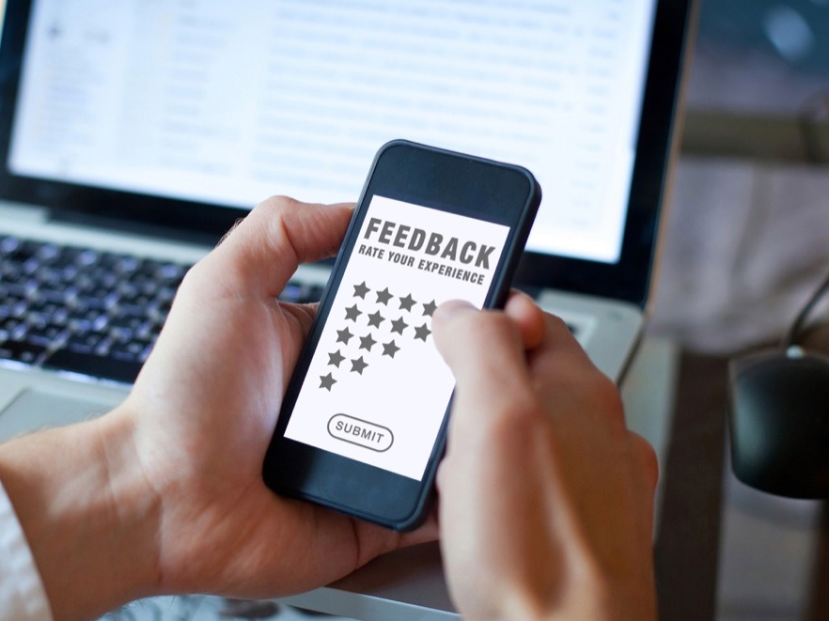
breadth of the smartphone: 0.05 metres
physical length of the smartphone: 0.13 metres
